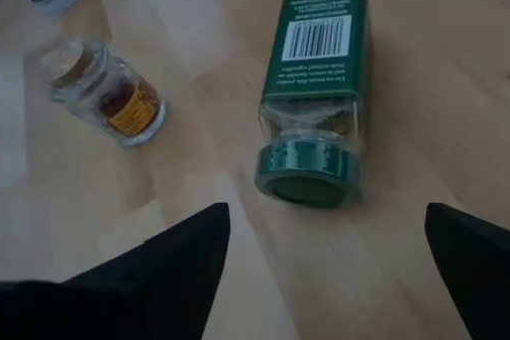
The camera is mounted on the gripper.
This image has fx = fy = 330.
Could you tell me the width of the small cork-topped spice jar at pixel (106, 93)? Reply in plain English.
The small cork-topped spice jar at pixel (106, 93) measures 3.9 cm across.
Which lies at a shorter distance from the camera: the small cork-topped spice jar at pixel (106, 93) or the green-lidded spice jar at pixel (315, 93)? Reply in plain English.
Looking at the small cork-topped spice jar at pixel (106, 93) and the green-lidded spice jar at pixel (315, 93), the camera sits closer to the green-lidded spice jar.
